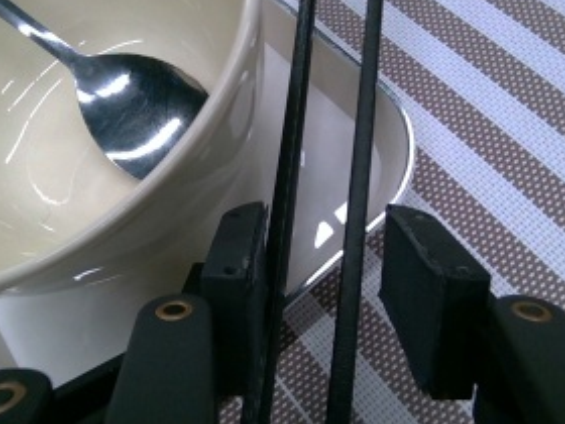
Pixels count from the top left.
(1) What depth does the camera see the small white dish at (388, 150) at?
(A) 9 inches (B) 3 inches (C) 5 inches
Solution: C
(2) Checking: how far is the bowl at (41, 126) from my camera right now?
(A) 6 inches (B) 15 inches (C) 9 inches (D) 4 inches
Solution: A
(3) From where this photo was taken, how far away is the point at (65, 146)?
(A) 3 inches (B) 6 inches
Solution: B
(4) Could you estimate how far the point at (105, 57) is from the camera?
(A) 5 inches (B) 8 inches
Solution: A
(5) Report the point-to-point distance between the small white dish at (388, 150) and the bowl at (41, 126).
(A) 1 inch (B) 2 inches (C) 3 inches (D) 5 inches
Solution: D
